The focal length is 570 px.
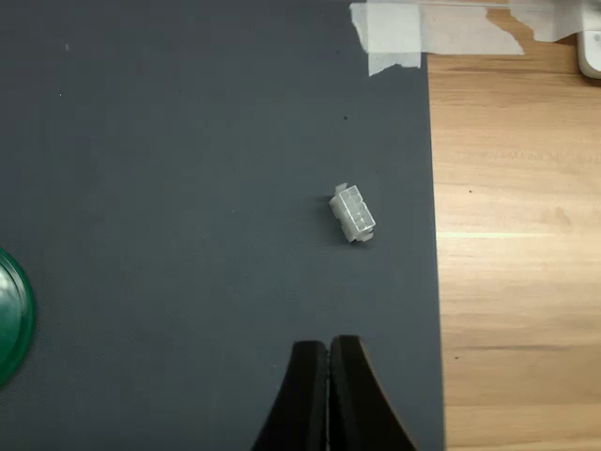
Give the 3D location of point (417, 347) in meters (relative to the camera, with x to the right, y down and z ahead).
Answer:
(0.060, 0.063, 0.296)

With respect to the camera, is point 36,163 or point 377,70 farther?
point 377,70

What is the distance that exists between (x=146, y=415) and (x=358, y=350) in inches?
6.25

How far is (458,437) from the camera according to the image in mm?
291

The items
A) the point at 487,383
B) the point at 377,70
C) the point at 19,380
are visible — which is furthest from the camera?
the point at 377,70

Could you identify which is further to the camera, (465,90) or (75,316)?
(465,90)

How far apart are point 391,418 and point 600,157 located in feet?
0.841

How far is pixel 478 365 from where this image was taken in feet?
0.978

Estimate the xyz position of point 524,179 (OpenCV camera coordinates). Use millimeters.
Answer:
(125, -25, 320)

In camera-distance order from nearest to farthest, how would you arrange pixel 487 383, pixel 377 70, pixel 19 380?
pixel 19 380
pixel 487 383
pixel 377 70

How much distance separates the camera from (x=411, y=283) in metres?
0.301

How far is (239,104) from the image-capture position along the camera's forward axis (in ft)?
1.015

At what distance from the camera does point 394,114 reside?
318 millimetres

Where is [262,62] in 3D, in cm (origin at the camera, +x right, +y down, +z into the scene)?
(-2.1, -9.0, 31.5)

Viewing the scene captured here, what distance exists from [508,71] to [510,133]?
0.123 ft

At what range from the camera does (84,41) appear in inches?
12.06

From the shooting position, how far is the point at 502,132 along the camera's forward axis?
324 millimetres

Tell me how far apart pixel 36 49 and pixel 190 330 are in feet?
0.552

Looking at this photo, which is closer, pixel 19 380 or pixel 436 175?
pixel 19 380

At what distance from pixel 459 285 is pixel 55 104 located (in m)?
0.232

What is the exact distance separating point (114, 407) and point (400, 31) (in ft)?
0.825

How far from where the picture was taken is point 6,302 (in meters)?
0.273

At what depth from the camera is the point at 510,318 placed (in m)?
0.304
